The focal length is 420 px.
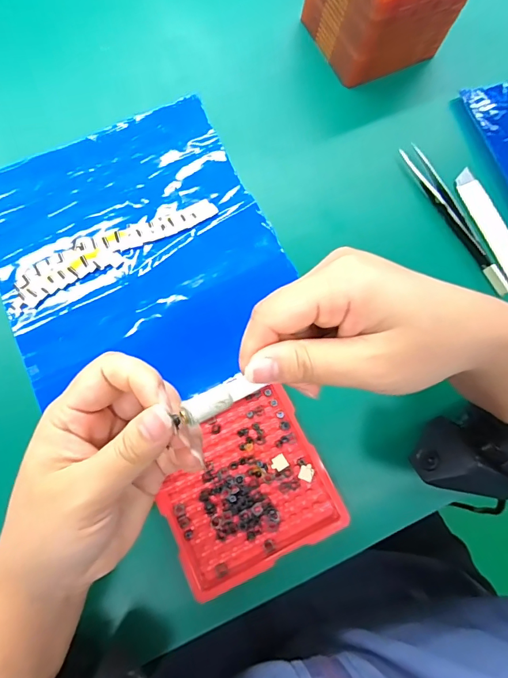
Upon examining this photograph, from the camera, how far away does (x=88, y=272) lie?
0.289 m

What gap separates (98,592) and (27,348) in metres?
0.159

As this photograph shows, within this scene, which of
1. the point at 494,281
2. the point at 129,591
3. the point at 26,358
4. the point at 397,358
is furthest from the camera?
the point at 494,281

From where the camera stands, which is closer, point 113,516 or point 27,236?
point 113,516

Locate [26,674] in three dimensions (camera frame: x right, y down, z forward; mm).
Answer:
(-101, 147, 184)

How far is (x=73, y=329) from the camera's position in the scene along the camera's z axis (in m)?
0.281

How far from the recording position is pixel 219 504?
26.0 centimetres

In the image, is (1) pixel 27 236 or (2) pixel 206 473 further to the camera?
(1) pixel 27 236

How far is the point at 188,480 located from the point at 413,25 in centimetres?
35.2

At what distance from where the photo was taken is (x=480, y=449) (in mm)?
226

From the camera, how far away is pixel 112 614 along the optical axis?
24.4 cm

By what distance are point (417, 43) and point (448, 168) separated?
0.101 meters

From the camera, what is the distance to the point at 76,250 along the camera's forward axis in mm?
292

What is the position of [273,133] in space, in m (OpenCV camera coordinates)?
(0.014, -0.163, 0.325)

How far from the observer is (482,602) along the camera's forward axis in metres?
0.306

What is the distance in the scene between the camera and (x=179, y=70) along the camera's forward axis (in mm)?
341

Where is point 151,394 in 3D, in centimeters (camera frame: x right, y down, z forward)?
(-4.3, 2.2, 17.2)

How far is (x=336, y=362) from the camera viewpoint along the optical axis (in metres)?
0.177

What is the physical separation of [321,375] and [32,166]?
277mm

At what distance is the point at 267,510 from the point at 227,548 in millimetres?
32

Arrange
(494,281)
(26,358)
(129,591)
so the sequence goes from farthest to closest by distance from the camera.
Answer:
1. (494,281)
2. (26,358)
3. (129,591)

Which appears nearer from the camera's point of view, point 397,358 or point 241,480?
point 397,358

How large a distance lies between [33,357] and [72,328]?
3.3 cm
